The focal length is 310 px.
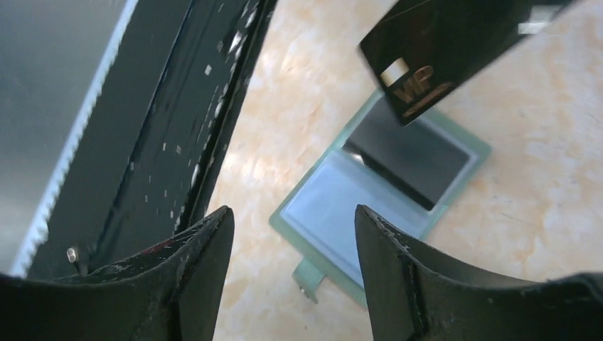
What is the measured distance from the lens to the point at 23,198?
10.13 inches

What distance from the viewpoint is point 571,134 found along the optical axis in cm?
24.5

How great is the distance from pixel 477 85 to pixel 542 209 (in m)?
0.112

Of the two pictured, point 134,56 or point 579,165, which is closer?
point 579,165

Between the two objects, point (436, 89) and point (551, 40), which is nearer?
point (436, 89)

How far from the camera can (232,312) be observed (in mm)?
238

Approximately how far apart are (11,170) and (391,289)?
0.326 metres

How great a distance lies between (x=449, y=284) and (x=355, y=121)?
19.8 cm

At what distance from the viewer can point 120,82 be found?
269 mm

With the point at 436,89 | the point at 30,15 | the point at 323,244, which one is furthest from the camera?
the point at 30,15

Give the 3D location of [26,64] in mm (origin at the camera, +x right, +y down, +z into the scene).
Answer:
(-249, -98, 276)

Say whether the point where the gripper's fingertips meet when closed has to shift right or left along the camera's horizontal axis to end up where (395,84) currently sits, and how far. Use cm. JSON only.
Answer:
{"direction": "right", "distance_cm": 5.2}

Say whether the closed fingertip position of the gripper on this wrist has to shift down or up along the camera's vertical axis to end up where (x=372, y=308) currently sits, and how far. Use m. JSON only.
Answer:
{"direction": "down", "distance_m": 0.031}

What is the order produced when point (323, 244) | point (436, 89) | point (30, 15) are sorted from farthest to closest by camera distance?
point (30, 15), point (323, 244), point (436, 89)

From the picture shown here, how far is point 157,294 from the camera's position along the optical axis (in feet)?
0.231

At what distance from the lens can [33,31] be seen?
0.281 metres

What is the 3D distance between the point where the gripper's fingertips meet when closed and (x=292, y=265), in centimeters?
10.6

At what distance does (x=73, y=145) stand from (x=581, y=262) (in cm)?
41.9

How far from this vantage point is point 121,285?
0.060 meters

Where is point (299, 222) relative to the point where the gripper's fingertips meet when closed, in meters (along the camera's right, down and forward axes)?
(0.002, 0.019, 0.093)

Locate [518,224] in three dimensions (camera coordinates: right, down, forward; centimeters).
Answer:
(16.8, 4.0, 23.6)

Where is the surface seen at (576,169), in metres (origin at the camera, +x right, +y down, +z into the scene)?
(0.217, -0.003, 0.240)

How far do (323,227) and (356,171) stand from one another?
0.166ft

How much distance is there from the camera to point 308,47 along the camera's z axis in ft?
0.888

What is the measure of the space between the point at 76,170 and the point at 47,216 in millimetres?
44

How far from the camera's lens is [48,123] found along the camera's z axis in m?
0.266

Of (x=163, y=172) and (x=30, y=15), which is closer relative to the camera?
(x=163, y=172)
